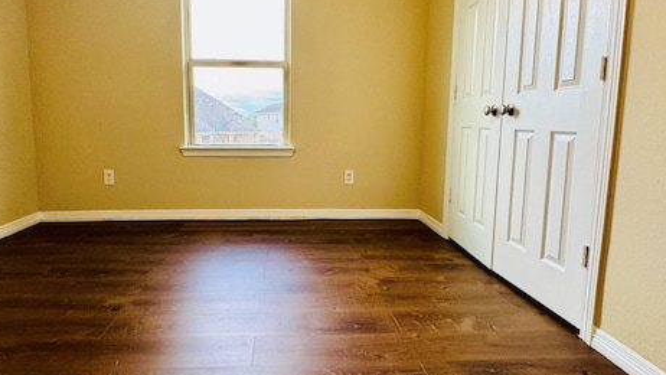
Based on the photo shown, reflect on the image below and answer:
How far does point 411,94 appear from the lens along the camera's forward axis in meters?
2.95

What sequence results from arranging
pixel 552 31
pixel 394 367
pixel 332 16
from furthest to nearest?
1. pixel 332 16
2. pixel 552 31
3. pixel 394 367

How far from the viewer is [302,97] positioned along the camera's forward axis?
111 inches

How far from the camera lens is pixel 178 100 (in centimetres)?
268

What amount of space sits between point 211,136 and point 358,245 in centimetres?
146

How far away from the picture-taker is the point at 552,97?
1.58m

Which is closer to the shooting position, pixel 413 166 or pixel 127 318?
pixel 127 318

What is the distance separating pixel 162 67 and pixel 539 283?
9.10 feet

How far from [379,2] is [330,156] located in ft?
4.20

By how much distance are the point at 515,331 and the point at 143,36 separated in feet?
9.67

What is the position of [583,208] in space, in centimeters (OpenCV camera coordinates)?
(95, 7, 149)

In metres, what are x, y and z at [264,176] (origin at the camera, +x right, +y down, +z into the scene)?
(-0.58, -0.10, 2.91)

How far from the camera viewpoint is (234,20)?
2.68 m

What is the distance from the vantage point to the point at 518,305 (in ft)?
5.81

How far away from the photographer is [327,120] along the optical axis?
290 centimetres

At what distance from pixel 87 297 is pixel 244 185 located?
4.77 feet

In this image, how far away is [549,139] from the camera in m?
1.62

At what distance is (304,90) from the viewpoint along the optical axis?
282 cm

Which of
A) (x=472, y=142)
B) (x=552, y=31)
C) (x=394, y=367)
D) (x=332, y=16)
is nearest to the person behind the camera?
(x=394, y=367)

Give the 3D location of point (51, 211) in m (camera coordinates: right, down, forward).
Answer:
(-2.27, 0.19, 2.69)

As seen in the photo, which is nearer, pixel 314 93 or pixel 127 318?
pixel 127 318

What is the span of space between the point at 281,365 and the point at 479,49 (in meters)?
1.99
